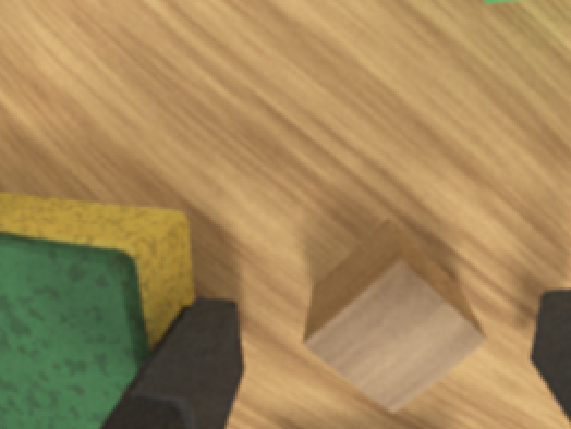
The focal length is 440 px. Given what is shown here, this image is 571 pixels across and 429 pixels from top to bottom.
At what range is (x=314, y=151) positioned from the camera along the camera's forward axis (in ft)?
0.309

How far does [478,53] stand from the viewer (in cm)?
8.3

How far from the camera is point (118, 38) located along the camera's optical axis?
0.094 metres

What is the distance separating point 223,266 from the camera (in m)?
0.105

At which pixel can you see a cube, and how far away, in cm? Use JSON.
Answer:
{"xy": [391, 319], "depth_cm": 7.6}

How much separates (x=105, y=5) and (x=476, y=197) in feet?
0.319

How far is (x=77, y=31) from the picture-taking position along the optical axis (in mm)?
95

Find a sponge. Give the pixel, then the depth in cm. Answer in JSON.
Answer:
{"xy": [18, 308], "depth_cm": 7.8}

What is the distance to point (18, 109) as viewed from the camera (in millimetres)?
103

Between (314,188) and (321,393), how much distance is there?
5.6 cm

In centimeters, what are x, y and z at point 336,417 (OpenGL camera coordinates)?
(1.2, -5.6, -11.4)

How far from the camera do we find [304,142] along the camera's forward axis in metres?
0.094

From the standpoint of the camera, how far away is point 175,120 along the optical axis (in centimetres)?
9.7

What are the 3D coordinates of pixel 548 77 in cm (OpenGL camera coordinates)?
(5.7, 2.9, -8.2)
